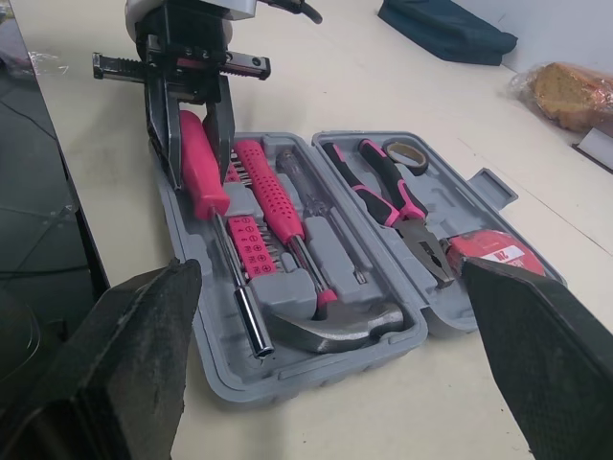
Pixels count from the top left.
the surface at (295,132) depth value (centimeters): 35.3
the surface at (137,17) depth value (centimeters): 21.5
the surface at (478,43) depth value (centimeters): 67.6
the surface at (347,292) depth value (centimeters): 21.2
